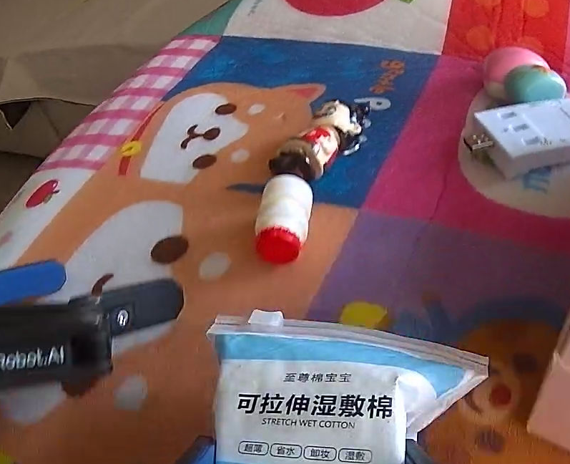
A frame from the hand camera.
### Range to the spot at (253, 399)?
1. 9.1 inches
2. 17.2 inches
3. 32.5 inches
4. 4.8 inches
4

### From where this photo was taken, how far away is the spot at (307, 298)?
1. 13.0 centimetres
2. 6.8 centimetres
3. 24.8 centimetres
3

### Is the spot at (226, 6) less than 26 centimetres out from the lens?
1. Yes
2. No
2

